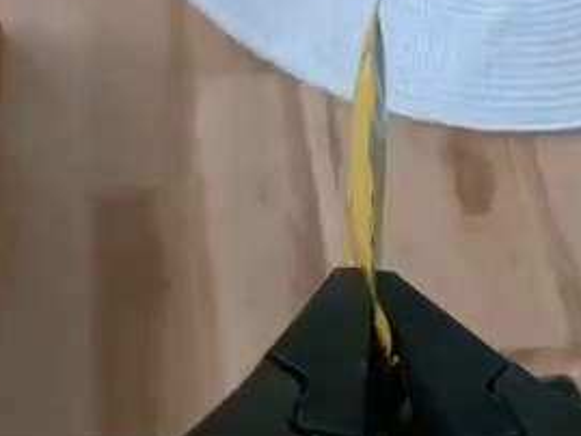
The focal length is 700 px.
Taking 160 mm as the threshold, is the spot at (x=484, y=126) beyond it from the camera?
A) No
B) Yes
B) Yes
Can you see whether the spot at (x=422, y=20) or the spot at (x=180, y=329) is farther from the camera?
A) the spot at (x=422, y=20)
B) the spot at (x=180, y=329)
A) the spot at (x=422, y=20)
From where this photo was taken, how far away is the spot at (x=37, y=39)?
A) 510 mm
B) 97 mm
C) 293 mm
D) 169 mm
C) 293 mm
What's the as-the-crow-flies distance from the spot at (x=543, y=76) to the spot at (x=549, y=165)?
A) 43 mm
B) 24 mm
A) 43 mm
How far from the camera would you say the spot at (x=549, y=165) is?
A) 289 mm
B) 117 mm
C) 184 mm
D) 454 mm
A) 289 mm
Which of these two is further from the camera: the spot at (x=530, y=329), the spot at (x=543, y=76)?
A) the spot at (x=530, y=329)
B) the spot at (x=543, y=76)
B) the spot at (x=543, y=76)
